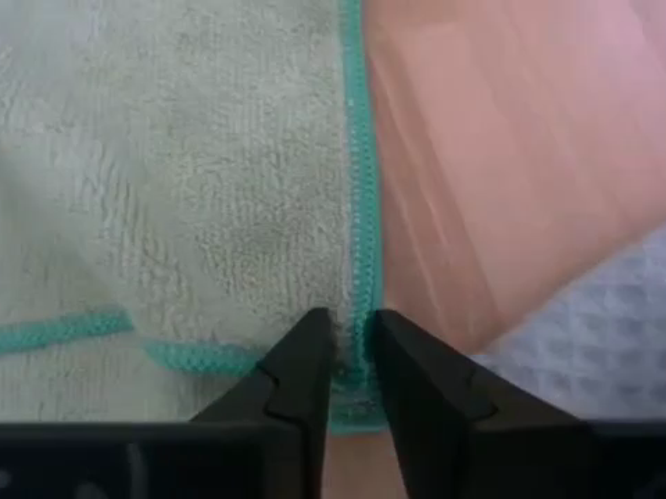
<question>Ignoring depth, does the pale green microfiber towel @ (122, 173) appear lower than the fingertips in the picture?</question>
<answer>No</answer>
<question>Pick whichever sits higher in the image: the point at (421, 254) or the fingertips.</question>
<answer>The point at (421, 254)</answer>
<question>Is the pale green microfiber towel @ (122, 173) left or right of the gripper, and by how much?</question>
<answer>Left: 6.1 cm</answer>
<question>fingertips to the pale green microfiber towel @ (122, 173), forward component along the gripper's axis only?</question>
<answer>Approximately 2.2 cm</answer>
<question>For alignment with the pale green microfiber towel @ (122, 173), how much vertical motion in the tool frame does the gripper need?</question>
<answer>Up: 3.5 cm</answer>
